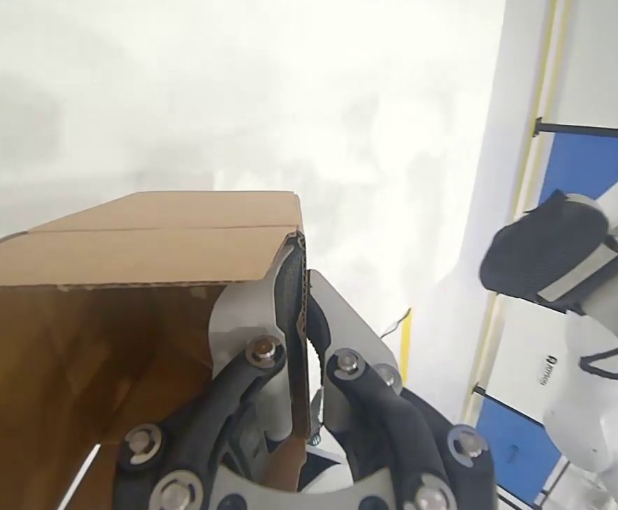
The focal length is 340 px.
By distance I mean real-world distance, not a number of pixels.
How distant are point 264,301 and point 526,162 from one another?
3176 mm

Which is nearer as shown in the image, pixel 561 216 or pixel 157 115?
pixel 561 216

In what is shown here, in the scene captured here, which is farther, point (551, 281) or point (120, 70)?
point (120, 70)

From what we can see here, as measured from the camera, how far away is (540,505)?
11.439 feet

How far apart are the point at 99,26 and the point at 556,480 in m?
5.18

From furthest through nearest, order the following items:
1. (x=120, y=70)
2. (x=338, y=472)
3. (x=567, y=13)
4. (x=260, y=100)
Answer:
(x=567, y=13)
(x=338, y=472)
(x=260, y=100)
(x=120, y=70)

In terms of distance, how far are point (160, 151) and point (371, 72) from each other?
8.61 inches

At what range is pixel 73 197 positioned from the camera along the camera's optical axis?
0.18 m

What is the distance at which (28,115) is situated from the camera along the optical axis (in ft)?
0.52

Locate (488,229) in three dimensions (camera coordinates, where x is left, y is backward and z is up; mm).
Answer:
(-1374, -2558, 192)

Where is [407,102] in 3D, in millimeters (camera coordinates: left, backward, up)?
(-110, -380, 170)

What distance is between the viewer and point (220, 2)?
21.0cm

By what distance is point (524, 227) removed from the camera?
0.500ft

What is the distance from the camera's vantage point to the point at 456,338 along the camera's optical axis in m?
2.78

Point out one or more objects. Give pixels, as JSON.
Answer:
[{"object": "carton", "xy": [45, 349]}]

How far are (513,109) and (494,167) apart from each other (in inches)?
14.69

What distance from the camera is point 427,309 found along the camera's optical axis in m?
2.20

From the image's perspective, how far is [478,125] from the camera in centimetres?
53.2
